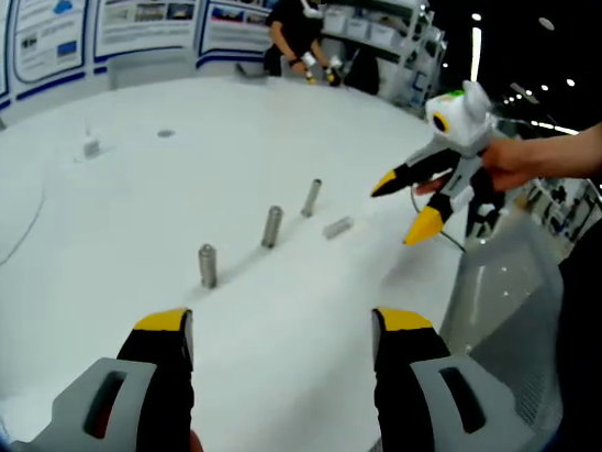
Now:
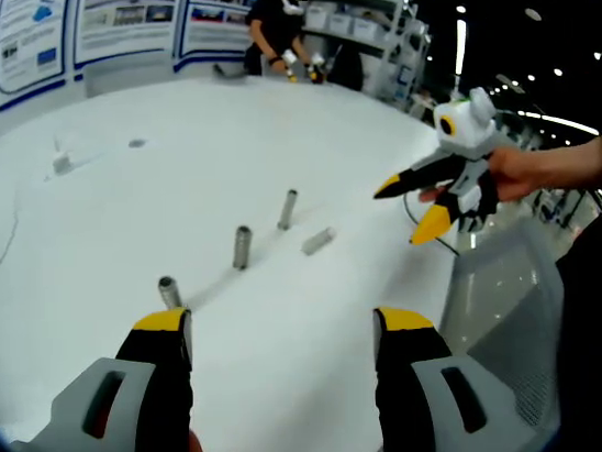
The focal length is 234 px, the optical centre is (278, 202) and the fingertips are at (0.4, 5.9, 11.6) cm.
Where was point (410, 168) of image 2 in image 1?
[405, 163]
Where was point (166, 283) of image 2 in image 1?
[205, 252]
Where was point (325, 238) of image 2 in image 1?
[343, 226]
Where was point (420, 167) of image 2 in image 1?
[415, 162]
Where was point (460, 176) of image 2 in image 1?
[454, 174]
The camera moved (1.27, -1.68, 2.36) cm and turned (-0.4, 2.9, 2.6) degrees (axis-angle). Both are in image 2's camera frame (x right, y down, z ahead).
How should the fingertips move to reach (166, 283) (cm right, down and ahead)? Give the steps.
Match in image 1: (205, 252)
Lens distortion: too large to triangulate
Estimated depth ≈ 15.7 cm
Right of the camera ≈ -8.6 cm
Down from the camera ≈ 6.2 cm
Offset = (right, down, depth) − fingertips = (-8.6, 6.2, 15.7) − (0.4, 5.9, 11.6) = (-9.0, 0.3, 4.1) cm
Is that point where the fingertips would close? no
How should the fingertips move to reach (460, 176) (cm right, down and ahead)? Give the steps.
Match in image 1: (454, 174)
Lens distortion: too large to triangulate
Estimated depth ≈ 20.1 cm
Right of the camera ≈ 20.2 cm
Down from the camera ≈ -2.9 cm
Offset = (right, down, depth) − fingertips = (20.2, -2.9, 20.1) − (0.4, 5.9, 11.6) = (19.8, -8.8, 8.5) cm
Is that point where the fingertips would close? no
